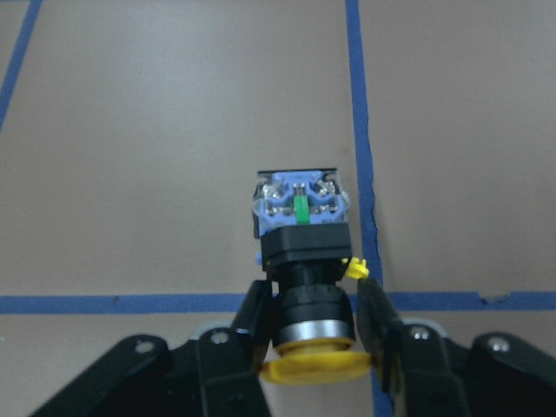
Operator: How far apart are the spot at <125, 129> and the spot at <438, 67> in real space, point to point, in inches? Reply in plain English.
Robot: Just about 8.3 inches.
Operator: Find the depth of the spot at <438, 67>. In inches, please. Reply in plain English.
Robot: I'd say 10.8 inches.
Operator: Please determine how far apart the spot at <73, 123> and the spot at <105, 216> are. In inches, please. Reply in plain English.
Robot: Roughly 2.9 inches.
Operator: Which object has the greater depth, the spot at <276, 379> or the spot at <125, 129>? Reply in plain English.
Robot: That's the spot at <125, 129>.
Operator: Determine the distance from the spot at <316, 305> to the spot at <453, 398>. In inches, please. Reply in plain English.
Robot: I get 2.3 inches.
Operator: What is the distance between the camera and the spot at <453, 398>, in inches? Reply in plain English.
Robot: It's roughly 3.2 inches from the lens.
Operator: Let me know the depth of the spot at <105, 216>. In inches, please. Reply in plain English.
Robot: I'd estimate 9.4 inches.
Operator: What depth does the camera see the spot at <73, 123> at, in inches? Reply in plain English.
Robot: Its depth is about 10.5 inches.
